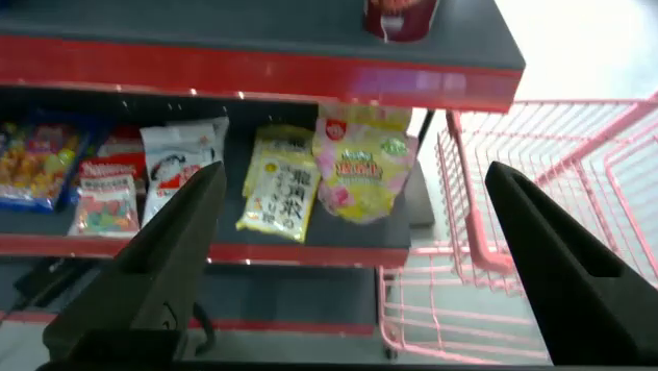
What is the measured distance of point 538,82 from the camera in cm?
184.4

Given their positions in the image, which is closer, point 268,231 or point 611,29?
point 268,231

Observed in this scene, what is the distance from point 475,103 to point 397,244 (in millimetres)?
380

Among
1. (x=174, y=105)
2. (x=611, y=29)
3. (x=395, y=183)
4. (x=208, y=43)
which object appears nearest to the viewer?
(x=208, y=43)

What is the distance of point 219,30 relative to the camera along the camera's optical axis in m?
0.30

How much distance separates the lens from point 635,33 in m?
2.18

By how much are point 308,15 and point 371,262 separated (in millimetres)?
471

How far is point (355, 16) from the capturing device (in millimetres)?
331

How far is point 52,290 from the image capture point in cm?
91.5

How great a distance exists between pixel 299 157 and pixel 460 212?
341mm

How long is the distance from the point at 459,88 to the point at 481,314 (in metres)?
0.98

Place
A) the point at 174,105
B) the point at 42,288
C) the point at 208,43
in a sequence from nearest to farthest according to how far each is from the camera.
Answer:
the point at 208,43 < the point at 174,105 < the point at 42,288

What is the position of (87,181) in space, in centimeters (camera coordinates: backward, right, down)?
(-64.3, -46.2, -0.7)

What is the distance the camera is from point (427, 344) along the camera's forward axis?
3.153 ft

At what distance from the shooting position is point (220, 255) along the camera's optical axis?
651 millimetres

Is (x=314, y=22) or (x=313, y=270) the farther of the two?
(x=313, y=270)

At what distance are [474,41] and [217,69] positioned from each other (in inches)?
9.40

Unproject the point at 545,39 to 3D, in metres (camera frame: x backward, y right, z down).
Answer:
(-2.063, 1.314, -0.891)

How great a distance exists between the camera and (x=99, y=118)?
740 millimetres

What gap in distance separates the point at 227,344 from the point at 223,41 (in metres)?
0.92

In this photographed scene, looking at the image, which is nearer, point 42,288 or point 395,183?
point 395,183

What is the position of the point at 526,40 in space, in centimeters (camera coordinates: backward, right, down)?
(-203.7, 118.5, -87.4)

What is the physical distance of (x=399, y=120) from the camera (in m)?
0.59
